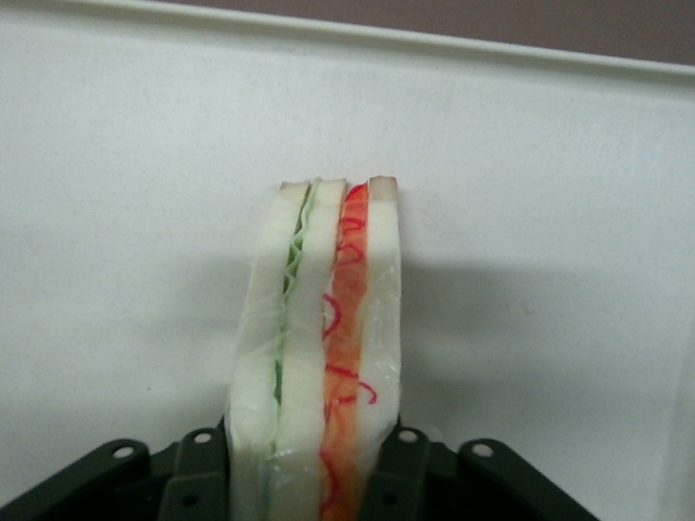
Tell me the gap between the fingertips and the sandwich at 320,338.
~2 inches

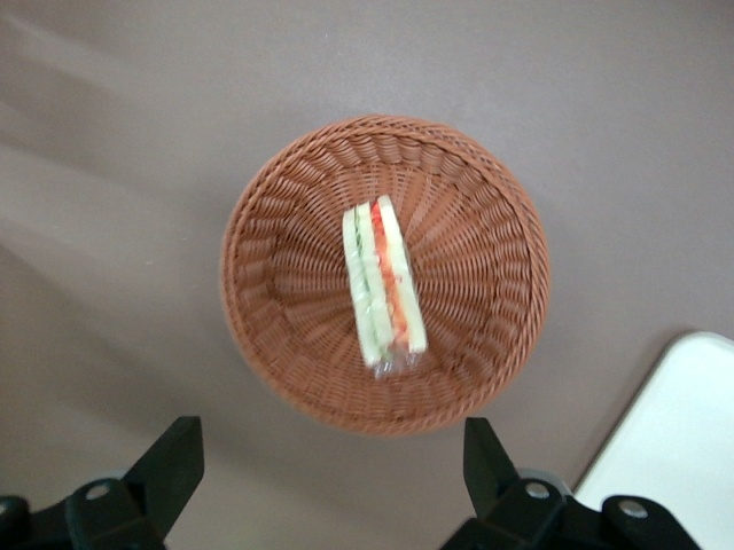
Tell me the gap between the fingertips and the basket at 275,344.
~11 inches

